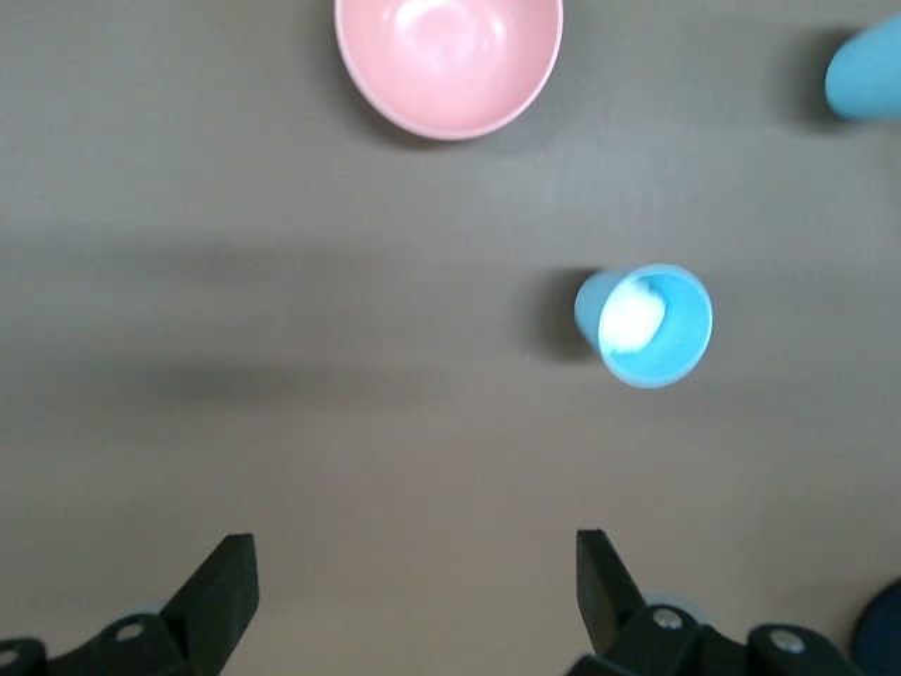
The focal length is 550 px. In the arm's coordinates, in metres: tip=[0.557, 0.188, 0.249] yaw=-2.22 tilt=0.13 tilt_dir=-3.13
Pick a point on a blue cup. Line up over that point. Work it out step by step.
Blue cup: at (865, 69)
Spot straight below the gripper: (408, 346)
Offset right in the picture ≈ 0.306 m
Offset up in the picture ≈ 0.188 m
Picture right, in the arm's axes = (cos(yaw), sin(yaw)) = (cos(-2.22), sin(-2.22)) = (-0.605, -0.797)
Picture up, in the arm's axes = (-sin(yaw), cos(yaw)) = (0.797, -0.605)
Move = offset right × picture right + offset up × picture up = 0.306 × (-0.605, -0.797) + 0.188 × (0.797, -0.605) = (-0.035, -0.358) m
New position = tip + move = (0.557, 0.188) + (-0.035, -0.358) = (0.522, -0.170) m
Distance to move = √((-0.035)² + (-0.358)²) = 0.360 m
Already lined up (within 0.02 m)? 0.360 ≥ 0.02, so no
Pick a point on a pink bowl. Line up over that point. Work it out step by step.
Pink bowl: at (448, 69)
Spot straight below the gripper: (408, 346)
Offset right in the picture ≈ 0.031 m
Offset up in the picture ≈ 0.189 m
Picture right, in the arm's axes = (cos(yaw), sin(yaw)) = (cos(-2.22), sin(-2.22)) = (-0.605, -0.797)
Picture up, in the arm's axes = (-sin(yaw), cos(yaw)) = (0.797, -0.605)
Move = offset right × picture right + offset up × picture up = 0.031 × (-0.605, -0.797) + 0.189 × (0.797, -0.605) = (0.132, -0.139) m
New position = tip + move = (0.557, 0.188) + (0.132, -0.139) = (0.689, 0.049) m
Distance to move = √(0.132² + (-0.139)²) = 0.192 m
Already lined up (within 0.02 m)? 0.192 ≥ 0.02, so no
